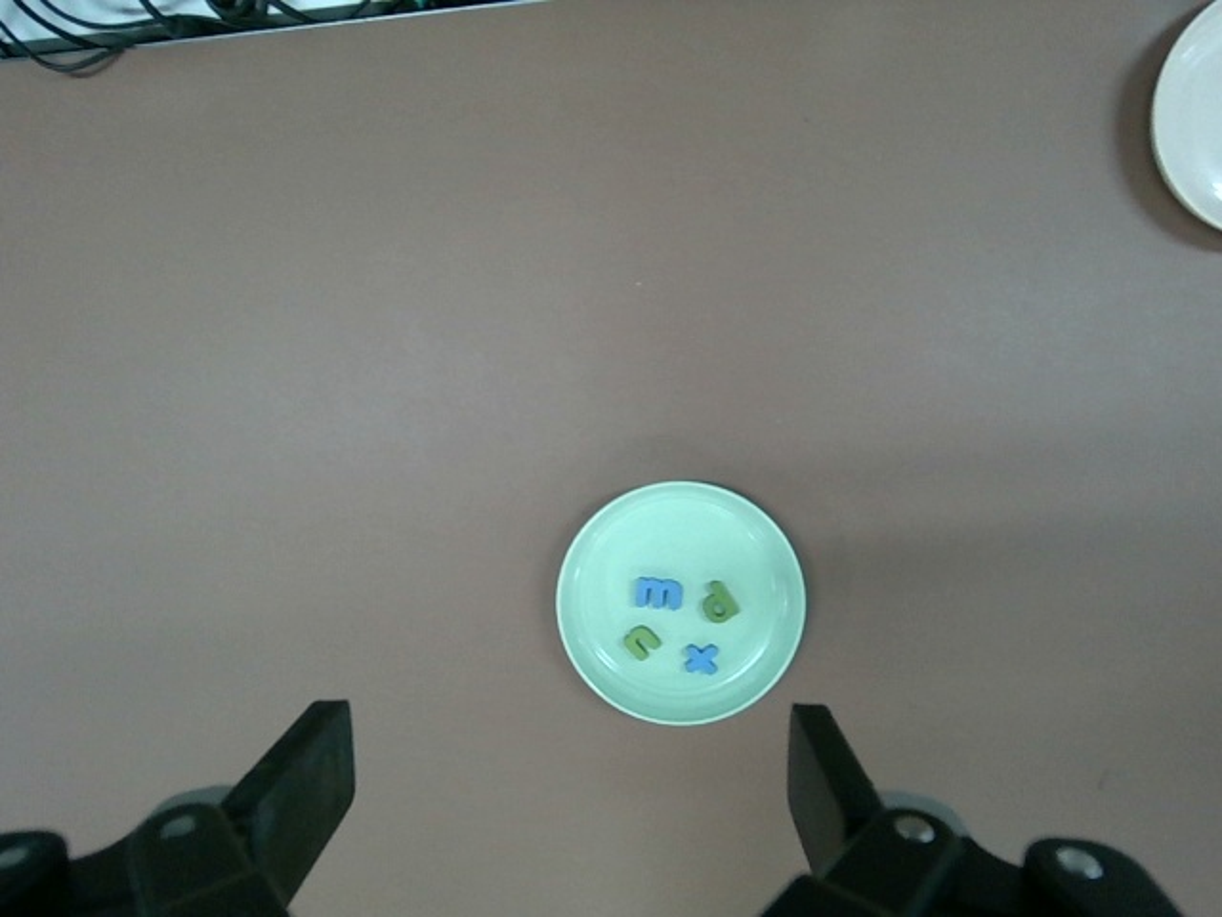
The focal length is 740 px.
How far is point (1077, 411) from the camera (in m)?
0.604
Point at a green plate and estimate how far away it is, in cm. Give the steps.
Location: (680, 593)
Opposite edges: (558, 603), (804, 603)
Size in the image = 804 - 558 = 246 px
Actual size ≈ 19.9 cm
Distance from the camera = focal length * actual size / size in the image = 740 * 19.9 / 246 = 59.9 cm
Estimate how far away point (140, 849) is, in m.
0.100
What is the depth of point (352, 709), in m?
0.640
